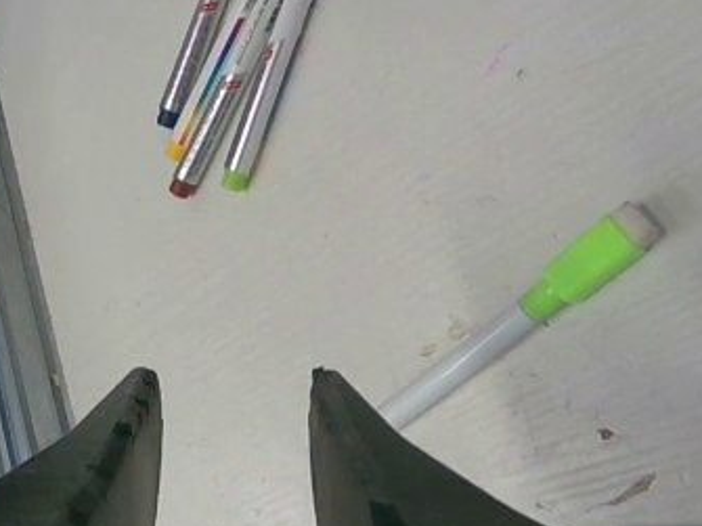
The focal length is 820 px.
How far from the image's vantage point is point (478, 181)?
0.266m

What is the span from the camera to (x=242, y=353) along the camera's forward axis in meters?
0.317

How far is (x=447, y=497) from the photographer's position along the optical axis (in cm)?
8.9

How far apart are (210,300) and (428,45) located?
13.0 cm

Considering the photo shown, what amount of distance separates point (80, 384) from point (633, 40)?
0.895 ft

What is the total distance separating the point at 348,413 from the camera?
119 mm

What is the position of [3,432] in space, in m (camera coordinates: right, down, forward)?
(-0.184, 0.090, 0.411)

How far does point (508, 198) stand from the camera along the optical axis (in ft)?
0.853

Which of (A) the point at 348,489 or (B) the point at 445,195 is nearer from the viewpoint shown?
(A) the point at 348,489

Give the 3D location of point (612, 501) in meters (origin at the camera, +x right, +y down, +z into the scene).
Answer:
(0.072, 0.067, 0.236)

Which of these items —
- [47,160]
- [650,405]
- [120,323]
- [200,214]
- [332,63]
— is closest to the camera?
[650,405]

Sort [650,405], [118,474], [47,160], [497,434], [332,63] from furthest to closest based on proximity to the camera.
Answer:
1. [47,160]
2. [332,63]
3. [497,434]
4. [650,405]
5. [118,474]

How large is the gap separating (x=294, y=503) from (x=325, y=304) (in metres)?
0.075

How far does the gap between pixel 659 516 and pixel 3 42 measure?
387 mm

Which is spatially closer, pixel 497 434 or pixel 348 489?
pixel 348 489

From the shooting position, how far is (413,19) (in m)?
0.283

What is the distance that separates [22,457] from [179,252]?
157 millimetres

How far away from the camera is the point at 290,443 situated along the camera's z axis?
301 mm

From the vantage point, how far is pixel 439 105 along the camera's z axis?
27.5cm

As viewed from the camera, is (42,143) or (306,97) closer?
(306,97)

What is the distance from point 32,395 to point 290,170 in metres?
0.195

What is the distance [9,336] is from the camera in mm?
414

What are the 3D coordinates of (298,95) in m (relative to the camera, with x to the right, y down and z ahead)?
(-0.020, -0.063, 0.310)
